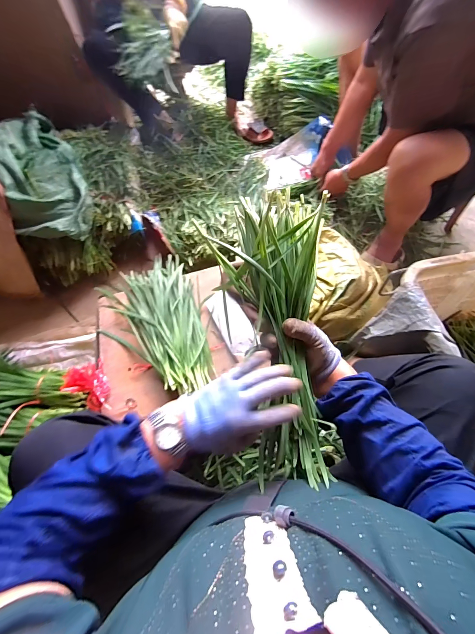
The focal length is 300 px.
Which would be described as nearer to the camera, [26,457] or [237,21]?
[26,457]

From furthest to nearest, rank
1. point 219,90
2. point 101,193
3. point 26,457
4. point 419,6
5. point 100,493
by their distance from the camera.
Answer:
point 219,90, point 101,193, point 419,6, point 26,457, point 100,493

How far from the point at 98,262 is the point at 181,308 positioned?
1.776ft

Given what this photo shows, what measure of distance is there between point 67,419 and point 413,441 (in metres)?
0.506

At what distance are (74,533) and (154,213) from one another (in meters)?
1.182

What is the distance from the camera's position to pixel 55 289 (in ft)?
3.703

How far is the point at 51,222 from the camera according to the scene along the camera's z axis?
993mm

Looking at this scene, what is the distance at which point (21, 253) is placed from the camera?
1028mm

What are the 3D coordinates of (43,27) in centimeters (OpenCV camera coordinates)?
(-67.9, -102.0, 108.2)

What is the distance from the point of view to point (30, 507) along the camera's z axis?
0.316 m

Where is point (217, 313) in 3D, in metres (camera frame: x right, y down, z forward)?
(-0.047, -0.009, 0.768)

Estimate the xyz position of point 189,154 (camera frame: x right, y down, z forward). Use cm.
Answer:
(-21.1, -72.7, 134.9)

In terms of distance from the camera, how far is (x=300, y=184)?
119.6cm

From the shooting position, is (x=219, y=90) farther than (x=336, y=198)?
Yes

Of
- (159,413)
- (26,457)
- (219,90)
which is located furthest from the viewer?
(219,90)

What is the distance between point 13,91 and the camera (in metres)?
1.174

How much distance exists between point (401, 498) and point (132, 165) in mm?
1349

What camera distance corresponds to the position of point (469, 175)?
0.794 meters

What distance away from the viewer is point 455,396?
1.426 feet

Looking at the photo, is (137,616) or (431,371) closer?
(137,616)

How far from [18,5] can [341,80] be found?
44.97 inches

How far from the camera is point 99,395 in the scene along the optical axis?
71.3 centimetres

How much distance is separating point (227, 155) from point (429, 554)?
4.895ft
